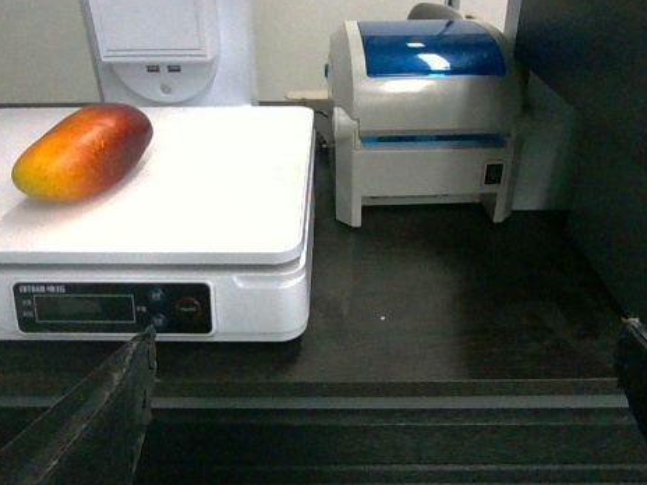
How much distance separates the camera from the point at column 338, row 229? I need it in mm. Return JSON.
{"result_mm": 559}
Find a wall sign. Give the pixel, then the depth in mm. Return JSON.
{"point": null, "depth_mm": null}
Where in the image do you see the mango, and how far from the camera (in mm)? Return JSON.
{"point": [80, 152], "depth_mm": 392}
